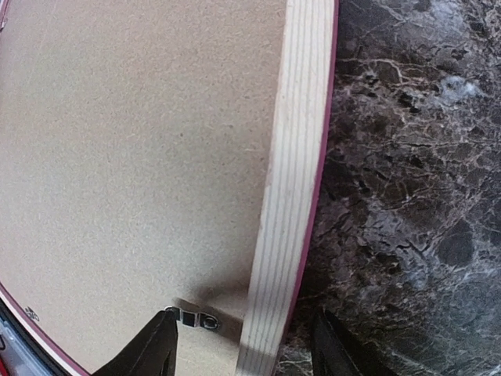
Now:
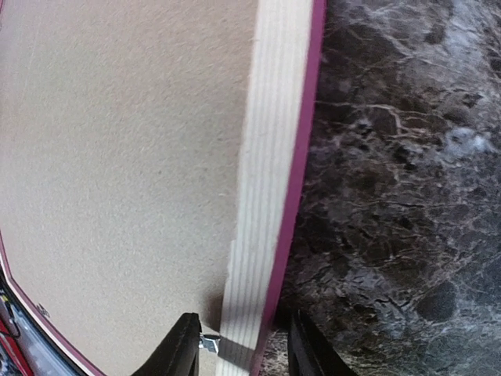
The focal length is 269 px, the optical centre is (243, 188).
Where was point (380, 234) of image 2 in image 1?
[394, 175]
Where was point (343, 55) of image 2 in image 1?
[347, 21]
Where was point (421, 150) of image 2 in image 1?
[422, 96]
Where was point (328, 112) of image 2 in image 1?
[338, 66]
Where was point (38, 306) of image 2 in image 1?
[27, 310]
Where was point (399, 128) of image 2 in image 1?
[401, 78]
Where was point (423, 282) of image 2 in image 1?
[440, 223]
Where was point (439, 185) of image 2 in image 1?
[442, 125]
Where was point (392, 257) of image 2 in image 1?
[408, 197]
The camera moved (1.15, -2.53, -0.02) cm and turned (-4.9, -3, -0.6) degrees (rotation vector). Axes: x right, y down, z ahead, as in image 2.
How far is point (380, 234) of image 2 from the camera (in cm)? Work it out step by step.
Match in image 1: (394, 175)
Lens distortion: too large to triangulate
Depth: about 7.7 cm
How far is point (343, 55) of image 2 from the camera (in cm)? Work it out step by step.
Match in image 1: (347, 21)
Lens distortion: too large to triangulate
Depth: about 7.1 cm
